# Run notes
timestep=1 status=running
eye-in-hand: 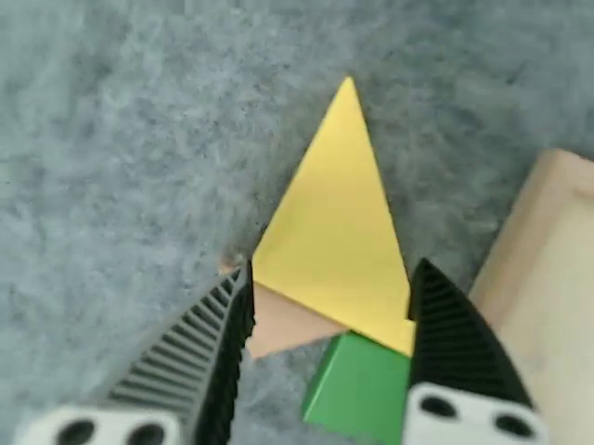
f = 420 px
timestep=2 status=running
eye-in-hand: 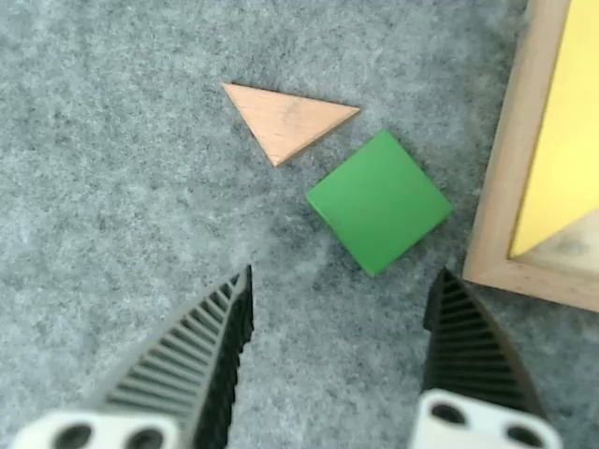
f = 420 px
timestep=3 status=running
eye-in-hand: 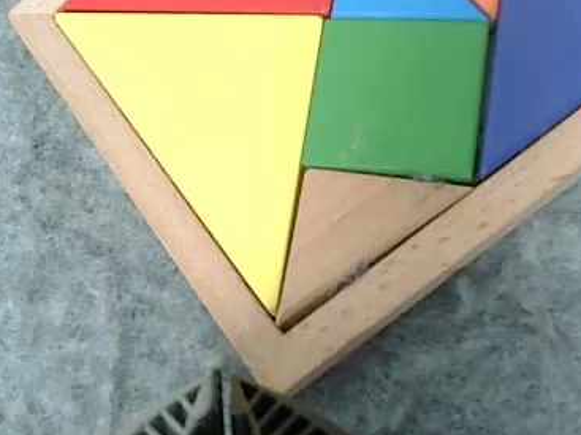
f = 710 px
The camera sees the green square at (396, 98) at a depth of 15.5 cm.
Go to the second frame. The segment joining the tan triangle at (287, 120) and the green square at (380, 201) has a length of 4.3 cm.
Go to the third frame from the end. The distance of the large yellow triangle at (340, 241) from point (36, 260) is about 10.6 cm.
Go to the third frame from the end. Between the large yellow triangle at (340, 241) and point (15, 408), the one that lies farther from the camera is point (15, 408).
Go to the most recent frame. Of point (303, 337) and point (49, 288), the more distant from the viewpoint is point (49, 288).
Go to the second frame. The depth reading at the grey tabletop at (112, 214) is 15.9 cm.
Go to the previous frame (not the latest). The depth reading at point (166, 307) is 15.8 cm.
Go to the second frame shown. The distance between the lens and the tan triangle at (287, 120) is 14.6 cm.
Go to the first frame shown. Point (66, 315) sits 15.1 cm from the camera.
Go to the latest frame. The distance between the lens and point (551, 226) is 14.7 cm.
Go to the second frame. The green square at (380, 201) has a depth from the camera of 14.0 cm.
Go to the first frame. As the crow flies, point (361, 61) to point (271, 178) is 4.7 cm.
